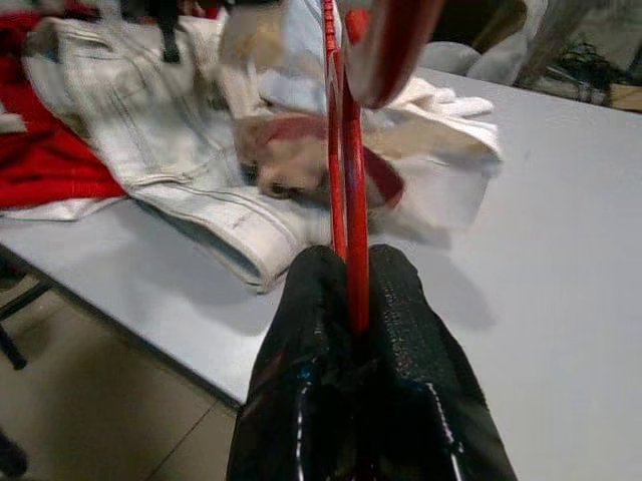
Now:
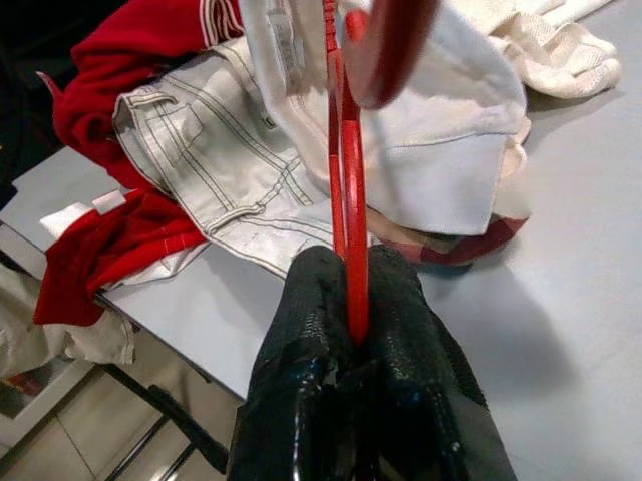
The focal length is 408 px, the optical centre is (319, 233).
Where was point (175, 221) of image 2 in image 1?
[86, 167]
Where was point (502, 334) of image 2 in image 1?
hidden
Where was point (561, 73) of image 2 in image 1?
hidden
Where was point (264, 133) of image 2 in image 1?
[204, 113]
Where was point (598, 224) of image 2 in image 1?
[459, 260]
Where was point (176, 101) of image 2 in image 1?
[112, 50]
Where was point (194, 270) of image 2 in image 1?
[100, 220]
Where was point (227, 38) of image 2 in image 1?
[185, 13]
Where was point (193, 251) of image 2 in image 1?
[101, 201]
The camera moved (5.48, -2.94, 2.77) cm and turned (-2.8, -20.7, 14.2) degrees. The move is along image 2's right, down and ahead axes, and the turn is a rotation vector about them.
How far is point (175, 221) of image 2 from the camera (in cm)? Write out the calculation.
In image 1: (86, 167)
Lens distortion: small
Without the rotation = (86, 167) rotated by (2.8, 20.7, -14.2) degrees = (242, 191)
Parallax in x = 242 − 175 = 67 px
Pixels from centre = 242 − 319 = -77 px
Depth = (focal length × move right − pixels from centre × move ahead) ÷ parallax = (408 × 5.48 − (-77) × 2.77) ÷ 67 = (2235.84 − (-213.29)) ÷ 67 = 2449.13 ÷ 67 = 36.6 cm
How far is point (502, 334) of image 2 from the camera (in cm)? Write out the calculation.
In image 1: hidden, so can't triangulate
Depth ≈ 20.0 cm
